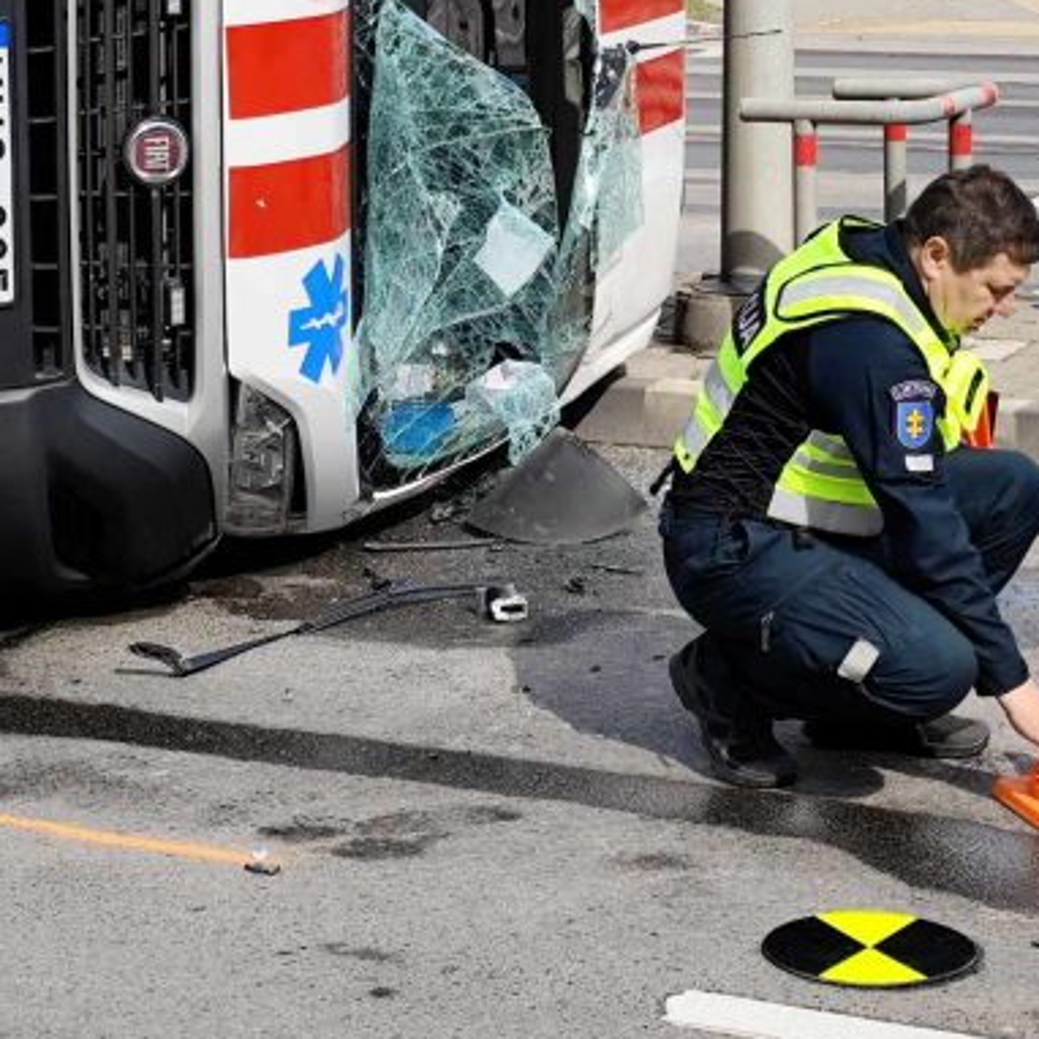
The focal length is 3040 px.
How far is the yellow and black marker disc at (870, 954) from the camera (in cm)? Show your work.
Opposite edges: (759, 945), (981, 959)
Actual span ≈ 36.4 cm
Span in the image = √((981 − 759)² + (959 − 945)²) = 222 px
Depth = focal length × actual span ÷ span in the image = 3040 × 36.4 ÷ 222 = 498.5 cm
